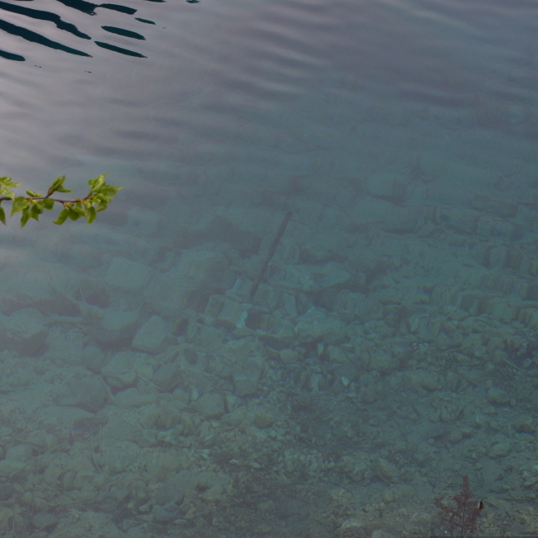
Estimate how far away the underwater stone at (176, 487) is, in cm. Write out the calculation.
Endpoints: (159, 504), (192, 471)
Physical size ≈ 38.2 cm
Size in the image = √((192 − 159)² + (504 − 471)²) = 47 px
Focal length ≈ 580 px
Distance = focal length × physical size / size in the image = 580 × 38.2 / 47 = 471.4 cm
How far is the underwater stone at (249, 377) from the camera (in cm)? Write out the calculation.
Endpoints: (247, 359), (247, 396)
Physical size ≈ 35.3 cm
Size in the image = 396 − 359 = 37 px
Distance = focal length × physical size / size in the image = 580 × 35.3 / 37 = 553.4 cm
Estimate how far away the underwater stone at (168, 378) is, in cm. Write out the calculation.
Endpoints: (167, 363), (167, 391)
Physical size ≈ 27.1 cm
Size in the image = 391 − 363 = 28 px
Distance = focal length × physical size / size in the image = 580 × 27.1 / 28 = 561.4 cm
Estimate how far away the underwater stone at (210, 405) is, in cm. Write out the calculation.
Endpoints: (194, 405), (225, 405)
Physical size ≈ 28.1 cm
Size in the image = 225 − 194 = 31 px
Distance = focal length × physical size / size in the image = 580 × 28.1 / 31 = 525.7 cm
